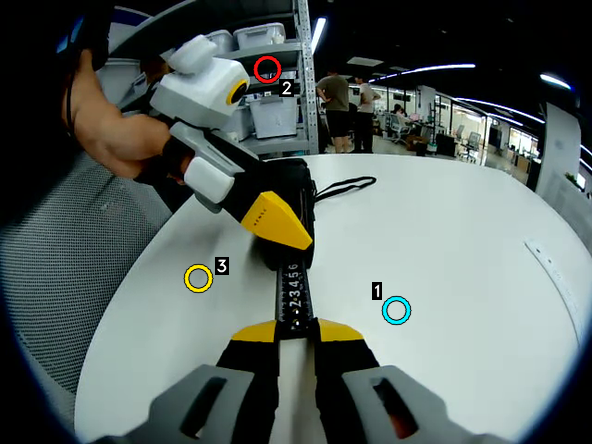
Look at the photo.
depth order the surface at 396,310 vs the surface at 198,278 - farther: the surface at 198,278
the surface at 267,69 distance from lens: 1036 mm
